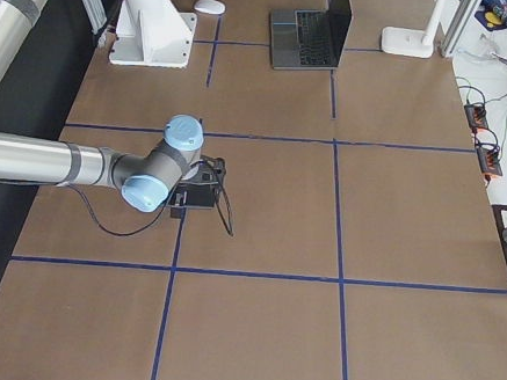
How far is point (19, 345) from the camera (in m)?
0.928
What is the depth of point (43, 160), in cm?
72.3
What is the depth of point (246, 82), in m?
1.370
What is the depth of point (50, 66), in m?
1.354
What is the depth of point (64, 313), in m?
0.964
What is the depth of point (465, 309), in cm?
96.7
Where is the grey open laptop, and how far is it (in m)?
(308, 39), 1.474 m
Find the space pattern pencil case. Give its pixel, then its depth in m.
(499, 6), 1.727 m
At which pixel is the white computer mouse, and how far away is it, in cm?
(210, 6), 156.3 cm
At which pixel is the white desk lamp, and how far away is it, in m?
(400, 41), 1.454 m
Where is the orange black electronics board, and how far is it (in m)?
(487, 156), 1.290 m
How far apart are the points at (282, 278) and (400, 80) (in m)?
0.767
